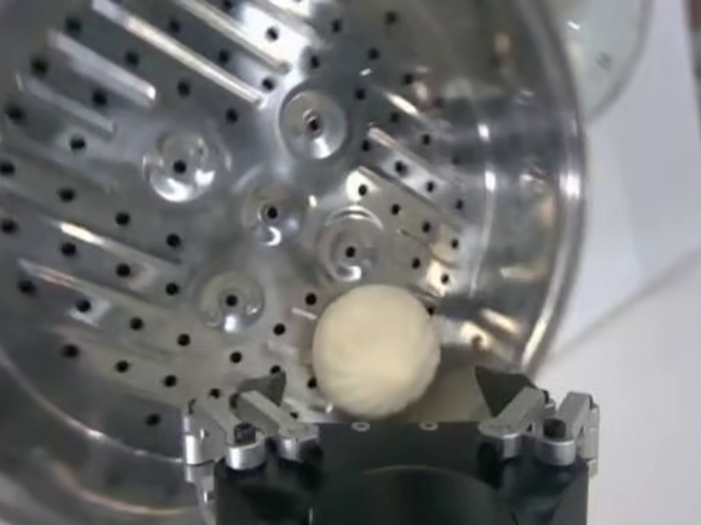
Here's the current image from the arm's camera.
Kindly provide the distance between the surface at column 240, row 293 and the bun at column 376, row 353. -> 7.8 cm
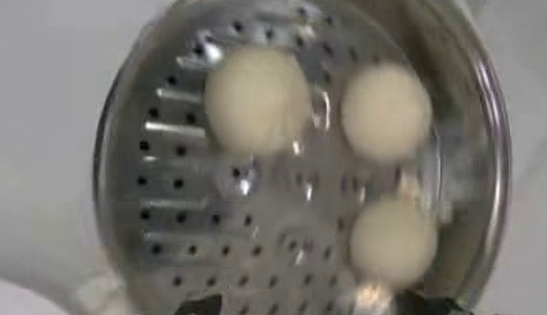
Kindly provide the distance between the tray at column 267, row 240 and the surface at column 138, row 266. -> 9.4 cm
